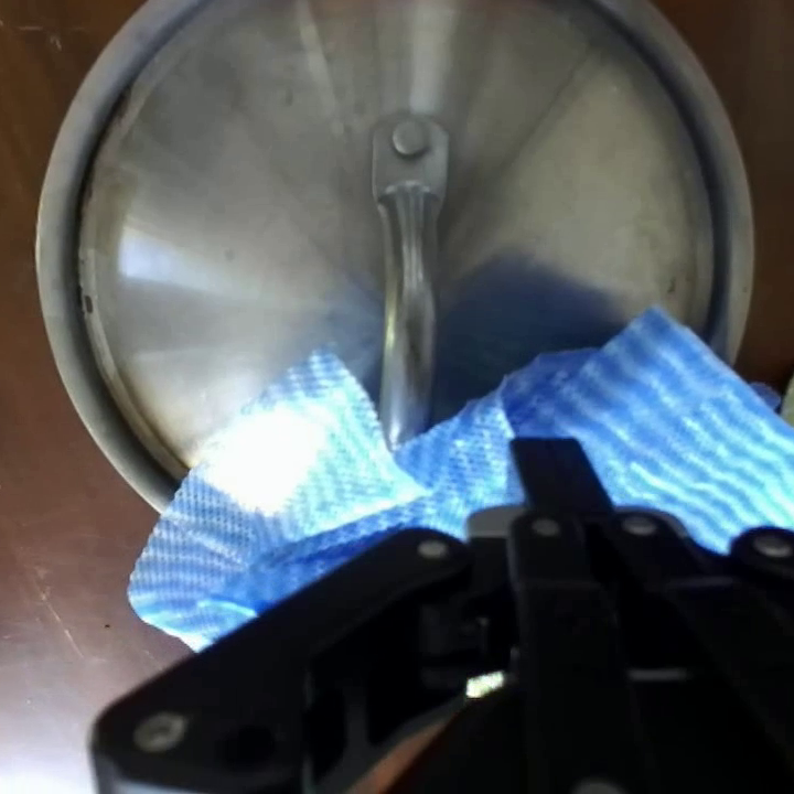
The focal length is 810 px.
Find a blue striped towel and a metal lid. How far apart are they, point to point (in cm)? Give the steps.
Blue striped towel: at (300, 489), depth ≈ 18.6 cm
Metal lid: at (412, 183), depth ≈ 19.4 cm
Offset across the image ≈ 7.7 cm
Depth offset = 19.4 - 18.6 = 0.8 cm
Total distance = √(offset across the image² + depth offset²) = √(7.7² + 0.8²) = 7.7 cm
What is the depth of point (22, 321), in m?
0.30
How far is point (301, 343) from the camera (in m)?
0.23
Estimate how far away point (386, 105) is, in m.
0.20
